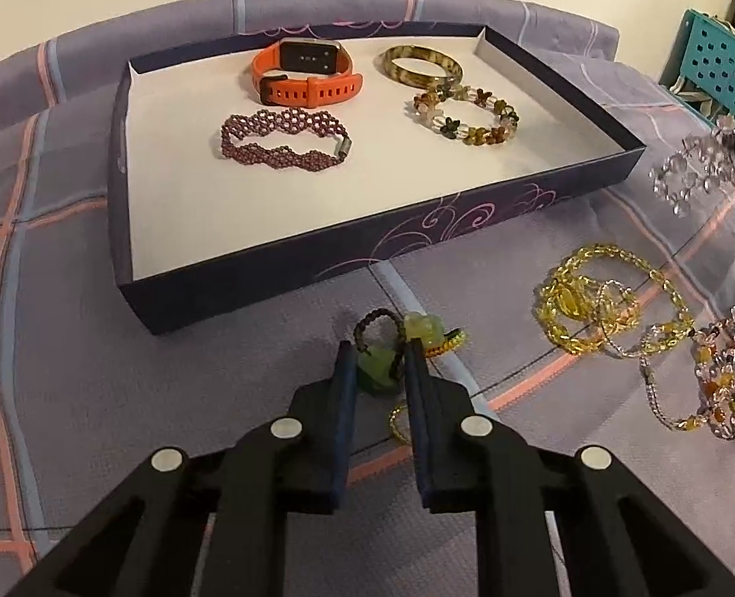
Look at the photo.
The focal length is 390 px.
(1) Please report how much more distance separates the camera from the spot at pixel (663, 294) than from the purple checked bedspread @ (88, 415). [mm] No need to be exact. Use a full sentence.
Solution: Relative to the purple checked bedspread @ (88, 415), the spot at pixel (663, 294) is further back by 63 mm.
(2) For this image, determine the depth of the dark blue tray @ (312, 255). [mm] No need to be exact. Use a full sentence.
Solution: Judging by eye, the dark blue tray @ (312, 255) is 134 mm from the camera.
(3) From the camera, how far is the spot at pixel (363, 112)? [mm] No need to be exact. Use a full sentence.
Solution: The distance between the camera and the spot at pixel (363, 112) comes out to 216 mm.
